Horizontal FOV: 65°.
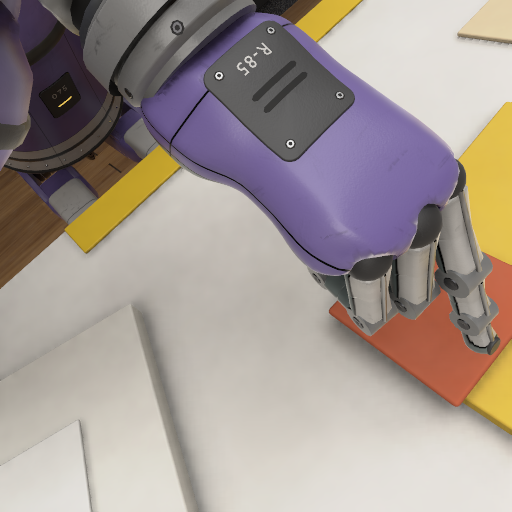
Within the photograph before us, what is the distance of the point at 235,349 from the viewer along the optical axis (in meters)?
0.287

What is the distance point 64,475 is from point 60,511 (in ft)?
0.064

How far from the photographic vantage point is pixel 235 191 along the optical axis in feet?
1.238

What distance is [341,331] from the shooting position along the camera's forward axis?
10.57 inches

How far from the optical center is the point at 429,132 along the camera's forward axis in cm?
13.6

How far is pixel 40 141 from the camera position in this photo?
0.656 m

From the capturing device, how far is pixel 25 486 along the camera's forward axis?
258mm

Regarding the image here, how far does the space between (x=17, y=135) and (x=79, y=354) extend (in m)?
0.199

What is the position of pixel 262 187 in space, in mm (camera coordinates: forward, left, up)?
(132, -2, 22)

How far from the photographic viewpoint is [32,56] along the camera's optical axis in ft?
1.595

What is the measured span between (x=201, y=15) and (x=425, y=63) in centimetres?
34.3

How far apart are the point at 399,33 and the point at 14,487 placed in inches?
20.52

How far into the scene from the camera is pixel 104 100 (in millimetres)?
708

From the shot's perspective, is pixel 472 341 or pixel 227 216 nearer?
pixel 472 341

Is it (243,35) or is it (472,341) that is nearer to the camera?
(243,35)

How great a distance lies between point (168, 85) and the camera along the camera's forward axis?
5.22 inches

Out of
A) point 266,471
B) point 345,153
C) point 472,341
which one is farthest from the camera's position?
point 266,471

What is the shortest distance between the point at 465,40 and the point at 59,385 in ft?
1.536

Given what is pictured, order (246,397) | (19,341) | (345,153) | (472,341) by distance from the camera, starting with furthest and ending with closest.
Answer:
1. (19,341)
2. (246,397)
3. (472,341)
4. (345,153)

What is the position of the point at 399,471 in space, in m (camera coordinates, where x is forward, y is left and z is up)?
(0.215, -0.076, -0.115)

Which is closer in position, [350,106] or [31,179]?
[350,106]

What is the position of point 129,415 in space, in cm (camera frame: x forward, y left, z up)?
(26.5, 8.3, -10.5)

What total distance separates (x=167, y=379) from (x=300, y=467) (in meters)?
0.112
